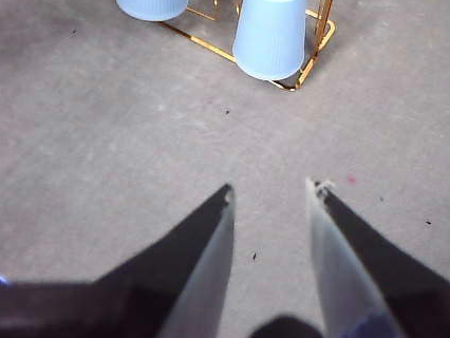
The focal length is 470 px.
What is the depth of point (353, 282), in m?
0.090
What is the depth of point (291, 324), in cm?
43.2
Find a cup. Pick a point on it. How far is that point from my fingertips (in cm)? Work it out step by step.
Where the fingertips would meet: at (279, 194), depth ≈ 13.4 cm
Cup: at (267, 51), depth ≈ 48.8 cm
Forward = object depth - fingertip depth = 48.8 - 13.4 = 35.4 cm
Right of the fingertips ≈ -1.2 cm
Down from the fingertips ≈ -7.9 cm
Straight-line distance = √(forward² + right² + down²) = √(35.4² + (-1.2)² + (-7.9)²) = 36.3 cm
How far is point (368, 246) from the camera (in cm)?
9.5
